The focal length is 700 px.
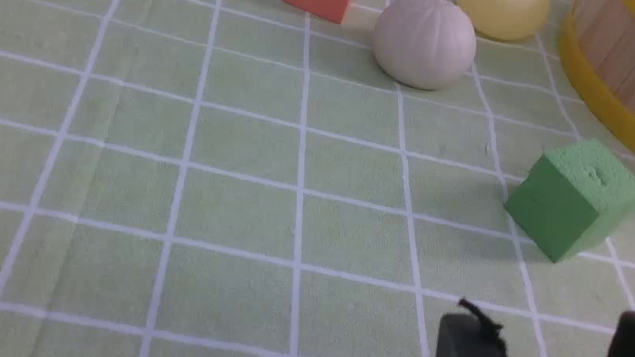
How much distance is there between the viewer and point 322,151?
30.8 cm

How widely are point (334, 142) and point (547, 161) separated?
0.292 feet

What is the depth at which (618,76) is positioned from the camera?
385 millimetres

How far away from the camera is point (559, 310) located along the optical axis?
0.943 ft

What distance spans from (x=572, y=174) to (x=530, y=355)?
77 mm

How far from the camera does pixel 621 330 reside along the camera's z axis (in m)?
0.12

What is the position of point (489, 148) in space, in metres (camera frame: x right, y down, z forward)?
(0.084, -0.014, 0.349)

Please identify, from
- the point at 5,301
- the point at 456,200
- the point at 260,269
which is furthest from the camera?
the point at 456,200

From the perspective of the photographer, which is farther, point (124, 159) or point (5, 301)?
point (124, 159)

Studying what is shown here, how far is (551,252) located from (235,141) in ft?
0.47

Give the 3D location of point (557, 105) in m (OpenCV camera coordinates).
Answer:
(0.131, -0.040, 0.396)

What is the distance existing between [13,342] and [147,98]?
0.13 meters

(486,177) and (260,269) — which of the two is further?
(486,177)

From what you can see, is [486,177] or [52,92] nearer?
[52,92]

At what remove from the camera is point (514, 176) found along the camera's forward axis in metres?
0.34

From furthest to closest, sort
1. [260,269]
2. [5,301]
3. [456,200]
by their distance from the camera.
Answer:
[456,200] → [260,269] → [5,301]

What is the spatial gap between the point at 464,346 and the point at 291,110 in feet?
0.76

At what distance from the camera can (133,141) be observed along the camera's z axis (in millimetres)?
276

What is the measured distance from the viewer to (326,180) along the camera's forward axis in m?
0.30

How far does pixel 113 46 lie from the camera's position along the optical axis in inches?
12.34

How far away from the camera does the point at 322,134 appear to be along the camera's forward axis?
1.040 ft

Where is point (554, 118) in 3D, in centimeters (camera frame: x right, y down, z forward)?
(12.6, -3.2, 38.6)

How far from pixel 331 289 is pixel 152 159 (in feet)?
0.28
